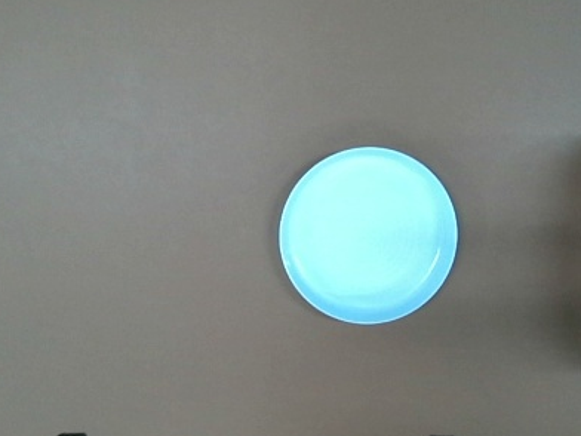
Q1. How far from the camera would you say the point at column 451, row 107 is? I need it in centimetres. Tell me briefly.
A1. About 61.0 centimetres from the camera.

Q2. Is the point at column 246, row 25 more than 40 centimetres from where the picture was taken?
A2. Yes.

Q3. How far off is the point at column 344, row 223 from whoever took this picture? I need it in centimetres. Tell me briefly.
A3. Approximately 61.4 centimetres.

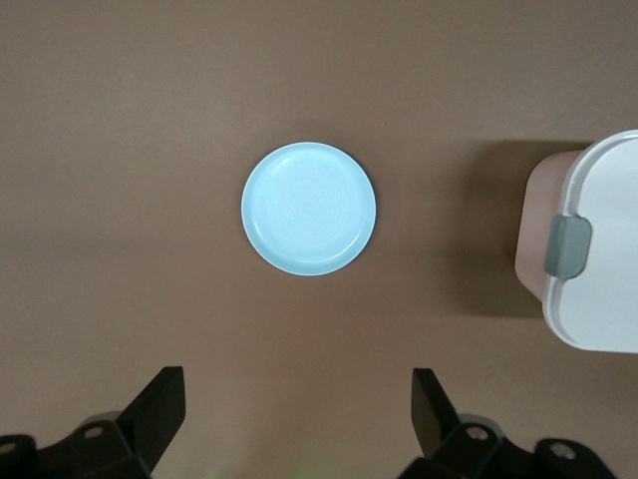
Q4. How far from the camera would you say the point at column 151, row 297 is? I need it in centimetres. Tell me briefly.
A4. About 59.1 centimetres from the camera.

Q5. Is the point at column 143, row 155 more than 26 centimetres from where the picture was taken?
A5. Yes.

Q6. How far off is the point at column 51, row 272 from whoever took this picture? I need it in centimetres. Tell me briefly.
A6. Approximately 58.5 centimetres.

